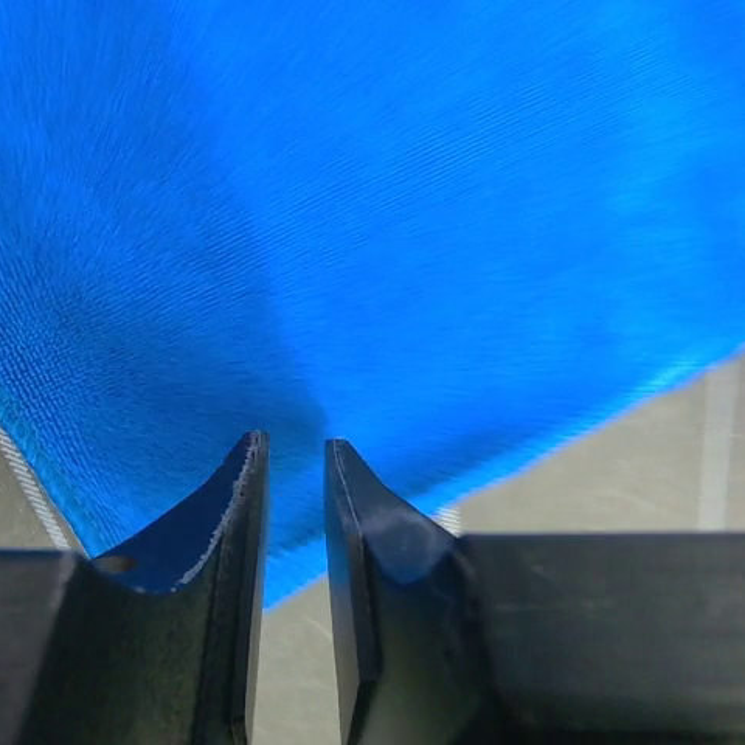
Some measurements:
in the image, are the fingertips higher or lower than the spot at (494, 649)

higher

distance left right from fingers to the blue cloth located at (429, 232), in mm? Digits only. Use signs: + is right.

34

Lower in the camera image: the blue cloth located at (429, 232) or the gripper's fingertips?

the gripper's fingertips

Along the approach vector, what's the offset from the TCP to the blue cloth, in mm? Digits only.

42

